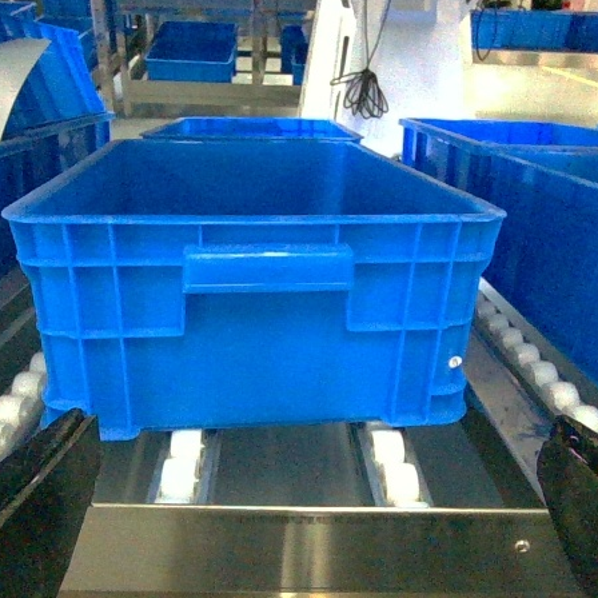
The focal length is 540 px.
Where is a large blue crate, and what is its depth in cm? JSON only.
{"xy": [263, 280], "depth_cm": 32.4}
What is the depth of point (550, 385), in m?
0.483
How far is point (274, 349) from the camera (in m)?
0.365
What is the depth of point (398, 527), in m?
0.302
